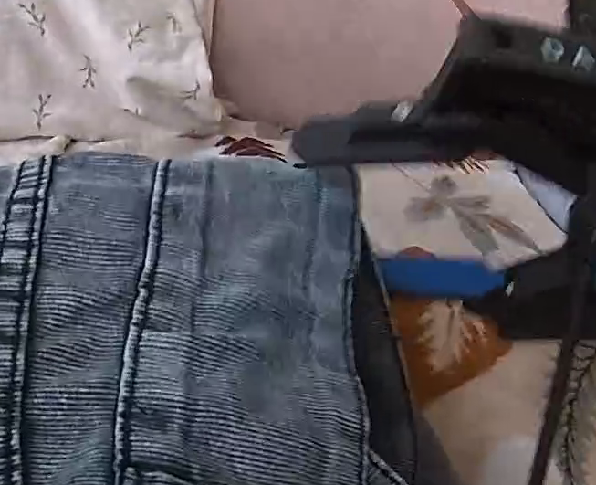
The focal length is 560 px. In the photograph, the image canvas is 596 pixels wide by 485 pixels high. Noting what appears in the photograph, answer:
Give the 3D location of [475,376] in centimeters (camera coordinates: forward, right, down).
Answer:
(30.4, 10.4, 7.0)

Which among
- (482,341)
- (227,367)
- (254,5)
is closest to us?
(227,367)

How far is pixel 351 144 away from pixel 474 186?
0.455m

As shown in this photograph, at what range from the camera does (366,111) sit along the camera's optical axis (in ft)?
0.541

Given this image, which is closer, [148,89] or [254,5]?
[148,89]

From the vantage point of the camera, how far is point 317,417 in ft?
0.451

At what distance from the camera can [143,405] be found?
0.117 meters

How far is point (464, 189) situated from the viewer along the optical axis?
566 millimetres

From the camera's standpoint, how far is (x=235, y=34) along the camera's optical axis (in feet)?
1.568

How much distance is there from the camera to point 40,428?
4.13 inches

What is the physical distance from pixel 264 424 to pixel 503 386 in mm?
224

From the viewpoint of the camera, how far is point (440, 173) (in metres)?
0.577

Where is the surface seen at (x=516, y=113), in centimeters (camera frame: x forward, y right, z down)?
(14.1, 6.0, -3.6)

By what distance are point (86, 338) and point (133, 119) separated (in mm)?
282

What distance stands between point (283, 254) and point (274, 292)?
16mm

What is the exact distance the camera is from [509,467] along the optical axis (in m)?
0.255

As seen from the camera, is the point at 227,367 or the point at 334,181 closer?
the point at 227,367
